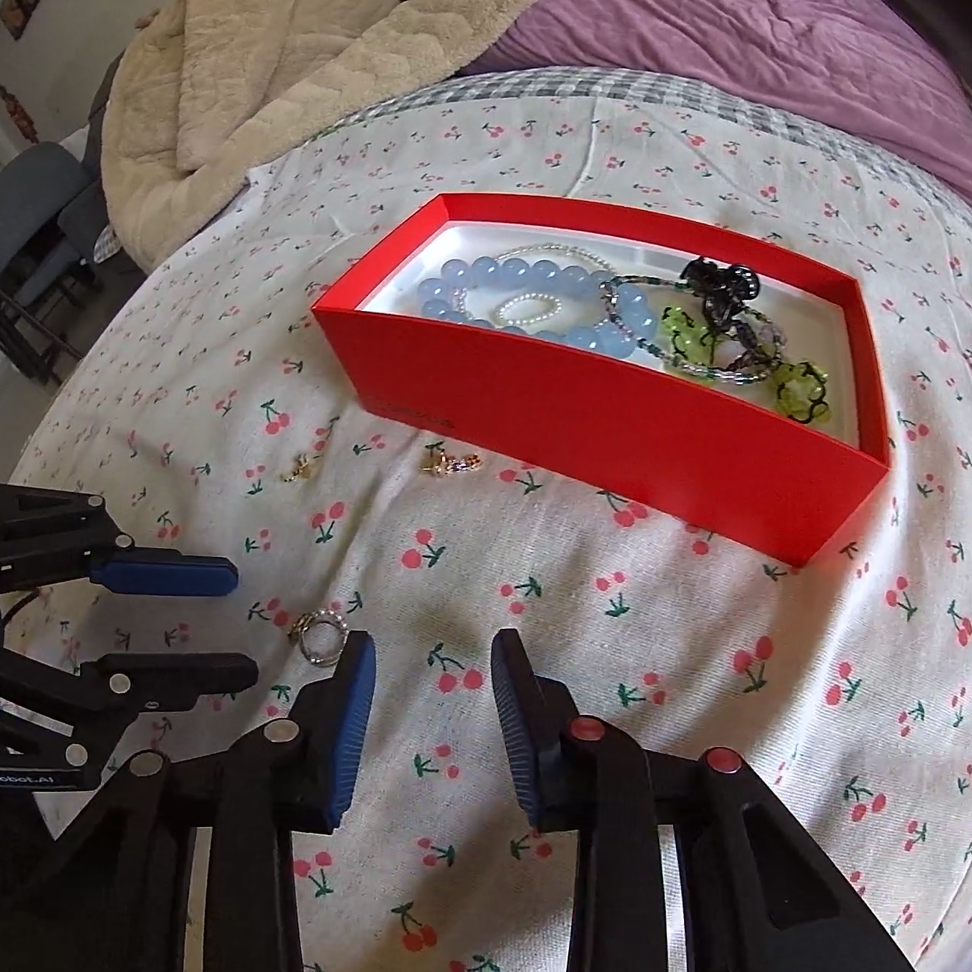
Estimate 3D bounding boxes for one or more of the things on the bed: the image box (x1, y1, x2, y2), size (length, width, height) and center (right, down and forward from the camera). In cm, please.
- red box: [313, 194, 889, 566], [19.6, 11.9, 5.1], [5.1, -6.0, 15.0] cm

